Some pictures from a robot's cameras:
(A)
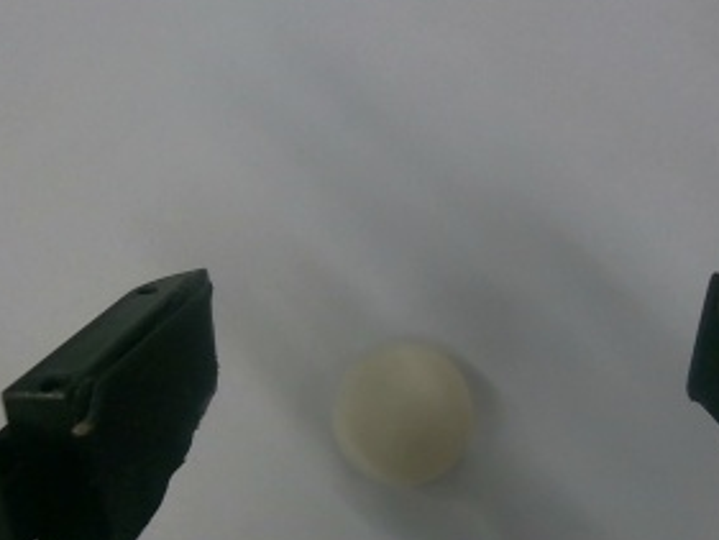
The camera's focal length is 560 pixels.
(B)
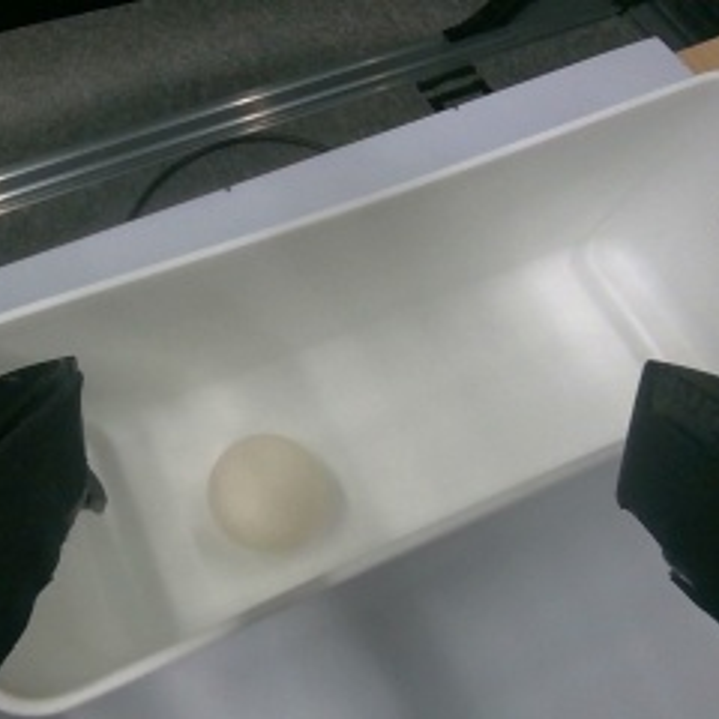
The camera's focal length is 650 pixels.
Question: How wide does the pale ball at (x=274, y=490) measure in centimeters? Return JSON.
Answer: {"result_cm": 5.1}

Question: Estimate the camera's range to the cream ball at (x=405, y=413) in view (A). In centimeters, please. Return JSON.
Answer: {"result_cm": 18.1}

